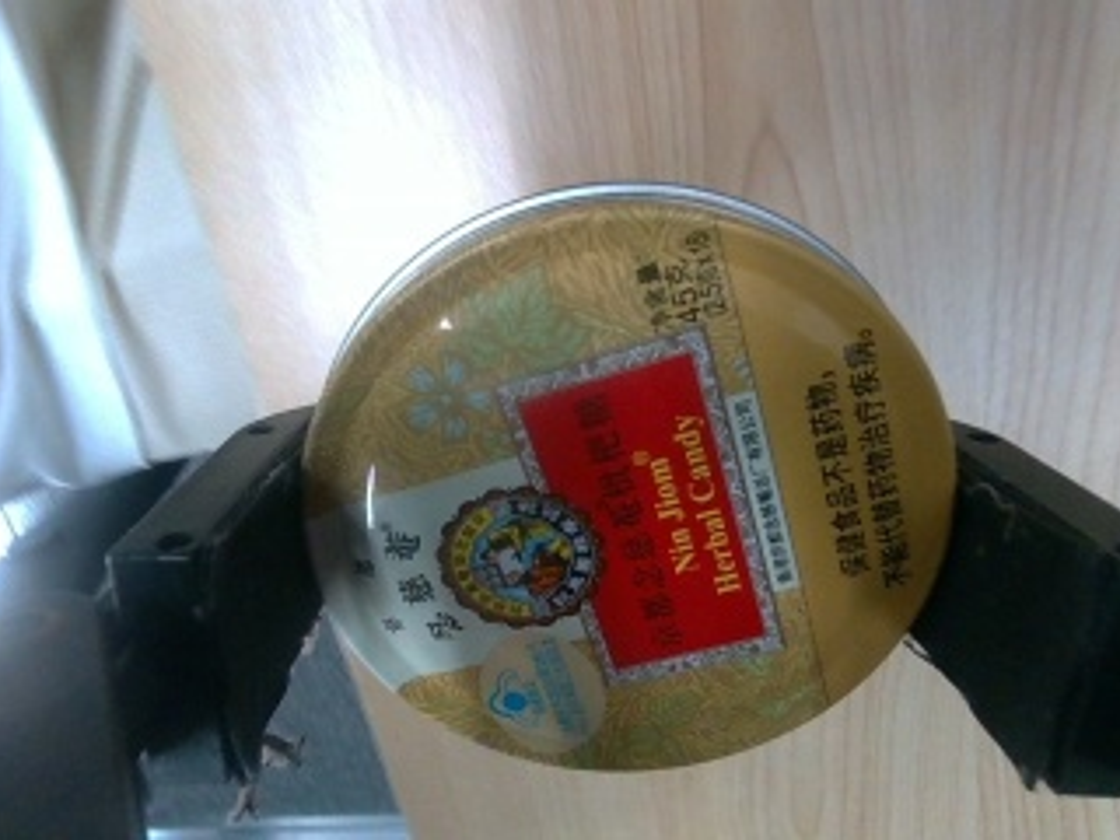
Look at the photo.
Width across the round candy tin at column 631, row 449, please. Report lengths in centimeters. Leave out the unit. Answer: 6.6
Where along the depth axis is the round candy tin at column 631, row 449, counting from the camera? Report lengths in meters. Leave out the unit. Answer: 0.075
